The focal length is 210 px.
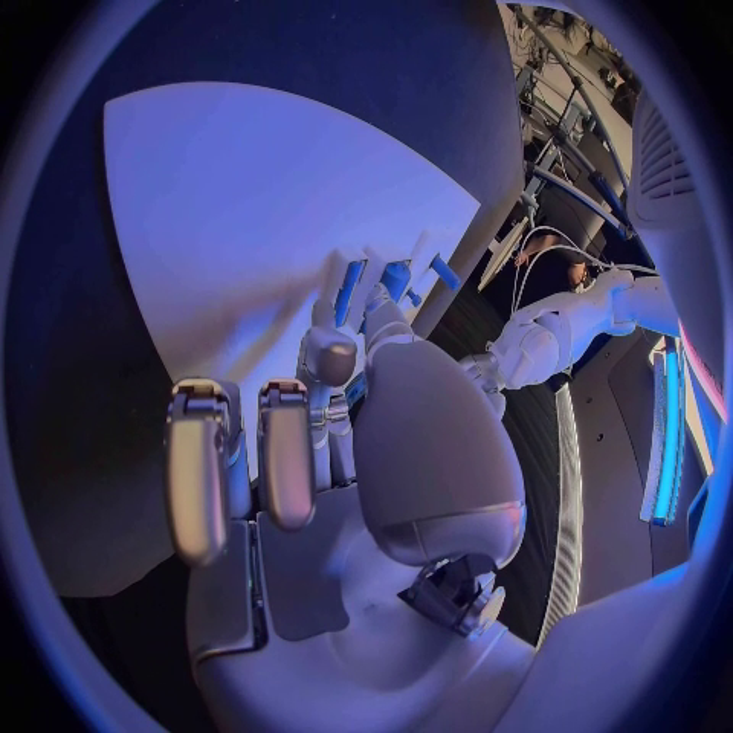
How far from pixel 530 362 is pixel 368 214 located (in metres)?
0.314

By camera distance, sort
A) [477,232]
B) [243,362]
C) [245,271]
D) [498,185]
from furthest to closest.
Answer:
[477,232] → [498,185] → [243,362] → [245,271]

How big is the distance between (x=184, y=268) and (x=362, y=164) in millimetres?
96

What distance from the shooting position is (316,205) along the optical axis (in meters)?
0.091

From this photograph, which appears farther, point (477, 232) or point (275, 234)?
point (477, 232)

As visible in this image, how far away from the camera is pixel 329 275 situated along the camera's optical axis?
13.4 cm

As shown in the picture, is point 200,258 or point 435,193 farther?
point 435,193

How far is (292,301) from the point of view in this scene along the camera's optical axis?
0.411 feet

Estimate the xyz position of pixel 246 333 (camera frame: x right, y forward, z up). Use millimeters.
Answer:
(-69, 111, 15)

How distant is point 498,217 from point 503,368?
340 millimetres

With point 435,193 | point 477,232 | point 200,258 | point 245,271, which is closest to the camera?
point 200,258

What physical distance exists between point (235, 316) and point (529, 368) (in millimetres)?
382

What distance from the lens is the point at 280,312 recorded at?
0.403ft

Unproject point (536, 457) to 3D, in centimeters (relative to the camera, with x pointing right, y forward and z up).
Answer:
(171.8, 149.1, -72.0)

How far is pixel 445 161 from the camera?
0.133 metres

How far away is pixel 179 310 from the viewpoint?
0.069 meters

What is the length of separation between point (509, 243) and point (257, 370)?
178.3 cm

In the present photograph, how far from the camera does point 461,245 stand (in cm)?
32.4

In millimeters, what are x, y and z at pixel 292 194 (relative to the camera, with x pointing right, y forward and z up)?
(-31, 78, 63)

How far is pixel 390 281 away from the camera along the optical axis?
14.9cm

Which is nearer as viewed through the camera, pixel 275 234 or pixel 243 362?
pixel 275 234

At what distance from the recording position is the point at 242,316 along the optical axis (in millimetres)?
101

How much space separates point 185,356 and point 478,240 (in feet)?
1.760
